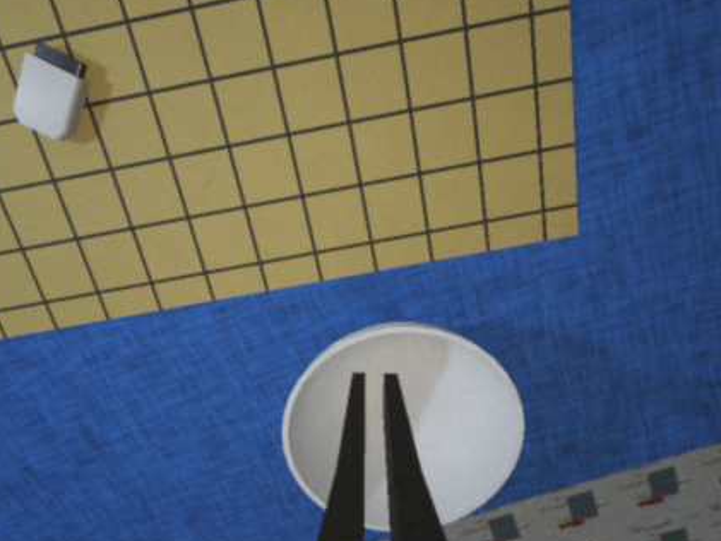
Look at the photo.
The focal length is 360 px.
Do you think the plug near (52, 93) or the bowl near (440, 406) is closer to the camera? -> Closer: the plug
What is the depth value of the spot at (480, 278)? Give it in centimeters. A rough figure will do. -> Maybe 23 centimeters.
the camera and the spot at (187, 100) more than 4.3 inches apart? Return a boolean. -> True
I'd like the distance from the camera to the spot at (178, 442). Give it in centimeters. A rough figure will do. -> I'd say 26 centimeters.
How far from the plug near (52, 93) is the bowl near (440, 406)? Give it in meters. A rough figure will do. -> Estimated: 0.29 meters.
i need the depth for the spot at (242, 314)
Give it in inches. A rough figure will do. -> 9 inches, roughly.
